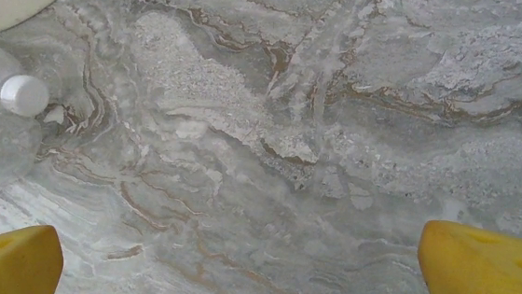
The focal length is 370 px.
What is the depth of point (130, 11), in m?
0.36
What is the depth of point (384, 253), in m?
0.19
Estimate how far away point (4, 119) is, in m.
0.27
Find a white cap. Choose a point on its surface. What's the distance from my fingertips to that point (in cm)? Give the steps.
Where the fingertips would meet: at (241, 242), depth ≈ 9.3 cm
White cap: at (23, 93), depth ≈ 27.8 cm
Forward = object depth − fingertip depth = 27.8 − 9.3 = 18.5 cm
Right of the fingertips ≈ -16.5 cm
Down from the fingertips ≈ -4.3 cm
Straight-line distance = √(forward² + right² + down²) = √(18.5² + (-16.5)² + (-4.3)²) = 25.2 cm
